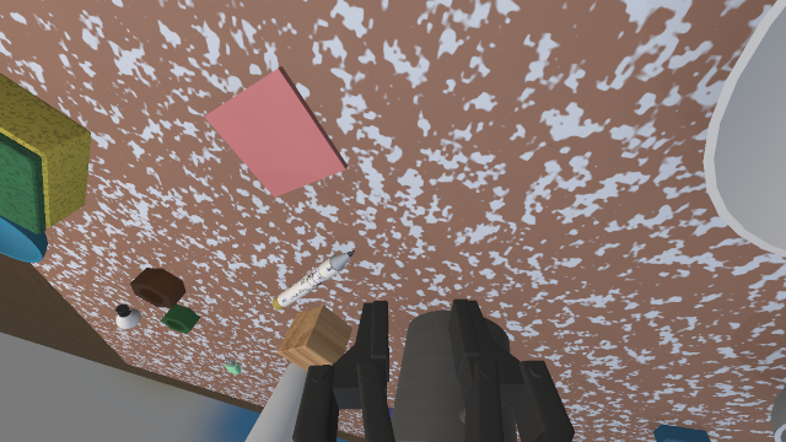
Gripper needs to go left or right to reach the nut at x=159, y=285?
Left.
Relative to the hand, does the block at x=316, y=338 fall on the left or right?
Left.
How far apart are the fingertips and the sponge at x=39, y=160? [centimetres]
23.5 centimeters.
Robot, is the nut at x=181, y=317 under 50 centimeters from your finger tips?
Yep.
